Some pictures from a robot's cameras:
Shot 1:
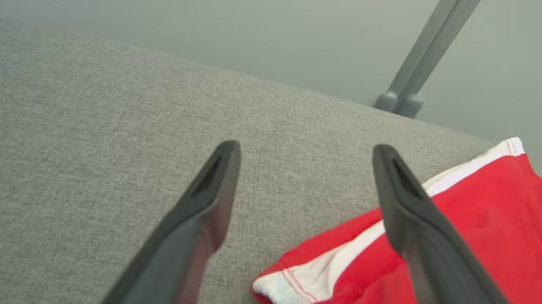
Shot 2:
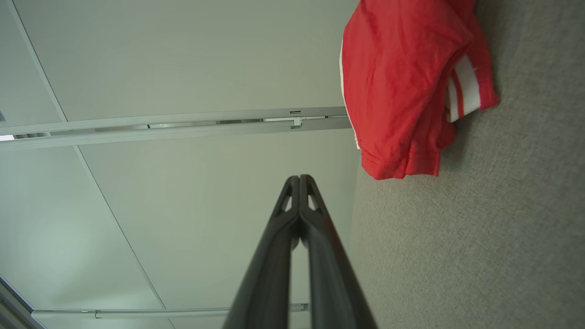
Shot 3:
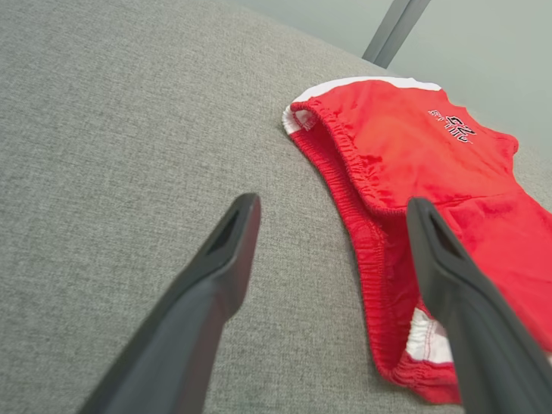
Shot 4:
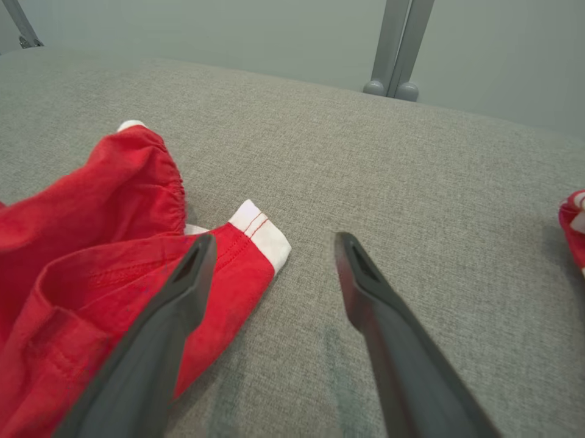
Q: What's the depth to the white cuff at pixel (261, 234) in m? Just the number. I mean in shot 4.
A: 0.172
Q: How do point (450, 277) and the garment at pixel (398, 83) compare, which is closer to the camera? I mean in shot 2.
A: garment at pixel (398, 83)
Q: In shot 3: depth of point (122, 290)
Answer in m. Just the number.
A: 0.156
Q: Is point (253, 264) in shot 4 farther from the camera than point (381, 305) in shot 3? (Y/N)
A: N.
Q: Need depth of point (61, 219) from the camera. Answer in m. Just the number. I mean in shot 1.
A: 0.159
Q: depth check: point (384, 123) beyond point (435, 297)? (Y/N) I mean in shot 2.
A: N.
